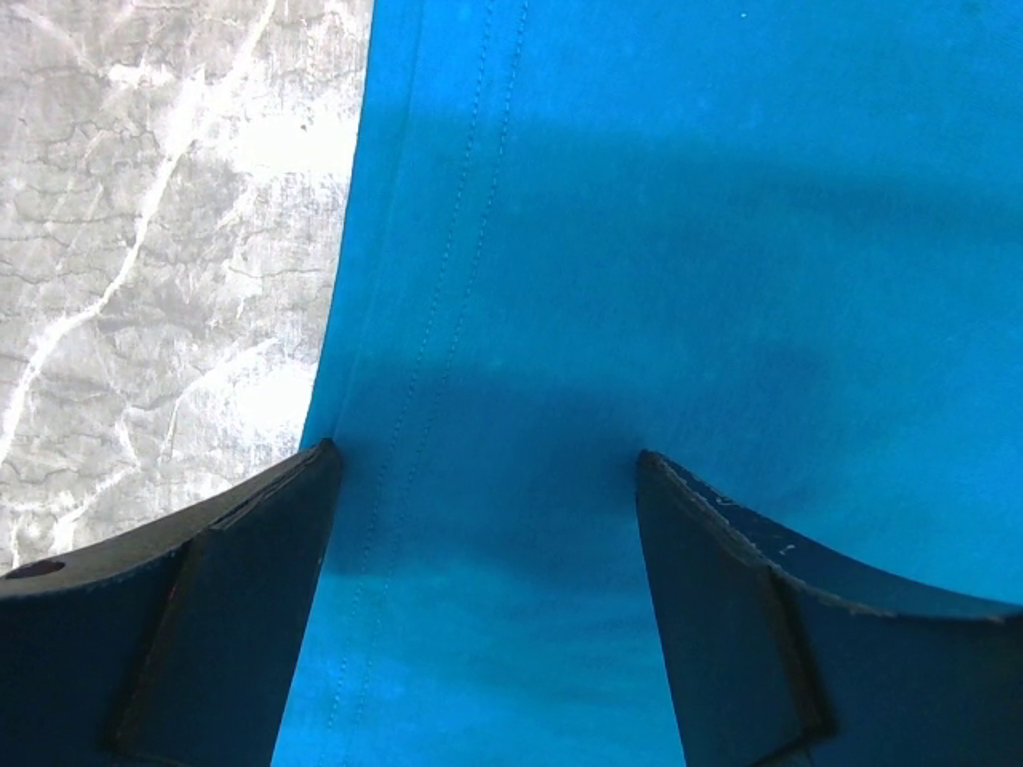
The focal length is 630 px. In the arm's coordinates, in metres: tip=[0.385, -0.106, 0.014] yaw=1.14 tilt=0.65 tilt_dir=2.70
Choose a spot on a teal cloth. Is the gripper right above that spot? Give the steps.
Teal cloth: pixel (712, 235)
Where the gripper would land: (484, 458)
Error right in the picture: about 0.050 m
Error up in the picture: about 0.054 m
Picture right, in the arm's axes = (cos(yaw), sin(yaw)) = (cos(1.14), sin(1.14)) = (0.418, 0.909)
Picture up, in the arm's axes = (-sin(yaw), cos(yaw)) = (-0.909, 0.418)
Move = error right * picture right + error up * picture up = 0.050 * (0.418, 0.909) + 0.054 * (-0.909, 0.418) = (-0.028, 0.068) m
New position = tip + move = (0.385, -0.106) + (-0.028, 0.068) = (0.357, -0.038) m
Length of the move = sqrt((-0.028)^2 + 0.068^2) = 0.074 m
Lined up (within 0.02 m)? 0.074 >= 0.02, so no
